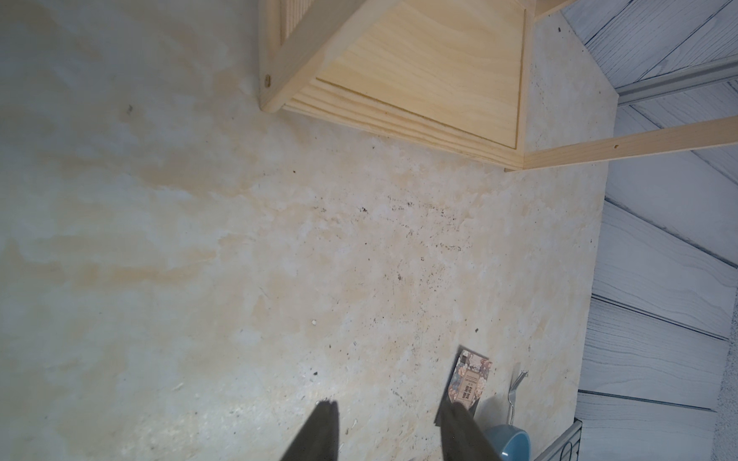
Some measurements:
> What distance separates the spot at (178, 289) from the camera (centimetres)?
Maybe 16.6 centimetres.
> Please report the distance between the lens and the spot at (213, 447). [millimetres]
That's 180 millimetres.
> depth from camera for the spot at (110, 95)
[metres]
About 0.149 metres.
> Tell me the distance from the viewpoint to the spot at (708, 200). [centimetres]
50.3 centimetres.
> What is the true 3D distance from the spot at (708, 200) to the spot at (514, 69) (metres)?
Around 0.521 metres.
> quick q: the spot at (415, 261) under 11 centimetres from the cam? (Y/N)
N
